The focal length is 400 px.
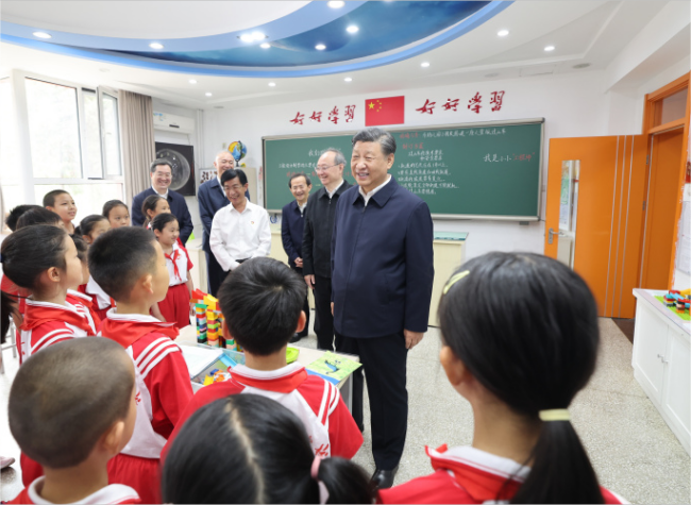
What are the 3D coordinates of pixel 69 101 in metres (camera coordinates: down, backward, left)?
(-1.70, -4.52, 3.10)

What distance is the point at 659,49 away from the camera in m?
2.38

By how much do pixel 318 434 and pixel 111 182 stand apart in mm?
5040

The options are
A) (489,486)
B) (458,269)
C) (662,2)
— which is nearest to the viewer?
(489,486)

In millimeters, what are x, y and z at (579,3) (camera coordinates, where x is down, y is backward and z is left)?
(-1307, -2113, -1231)

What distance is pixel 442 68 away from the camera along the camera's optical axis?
3797 mm

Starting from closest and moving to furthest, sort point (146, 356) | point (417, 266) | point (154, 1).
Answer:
1. point (146, 356)
2. point (417, 266)
3. point (154, 1)

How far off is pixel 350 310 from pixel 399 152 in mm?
3430

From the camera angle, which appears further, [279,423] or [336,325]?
[336,325]

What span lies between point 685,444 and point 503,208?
277 cm

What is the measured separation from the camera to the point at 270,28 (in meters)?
2.83

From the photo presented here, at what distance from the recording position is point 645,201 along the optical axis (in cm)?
363

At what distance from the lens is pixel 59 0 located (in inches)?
99.0

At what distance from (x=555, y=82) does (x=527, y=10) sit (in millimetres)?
2018

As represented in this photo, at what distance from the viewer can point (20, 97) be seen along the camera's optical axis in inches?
156

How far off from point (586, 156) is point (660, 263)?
1.17 meters

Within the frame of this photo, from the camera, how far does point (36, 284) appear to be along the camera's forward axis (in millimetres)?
1293

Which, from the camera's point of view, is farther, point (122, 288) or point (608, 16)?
point (608, 16)

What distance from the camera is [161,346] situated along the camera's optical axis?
1042 mm

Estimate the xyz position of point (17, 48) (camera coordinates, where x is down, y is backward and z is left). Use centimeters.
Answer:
(-165, -325, 265)

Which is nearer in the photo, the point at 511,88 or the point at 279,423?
the point at 279,423

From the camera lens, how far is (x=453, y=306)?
0.56 meters

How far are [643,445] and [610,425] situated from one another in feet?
0.59
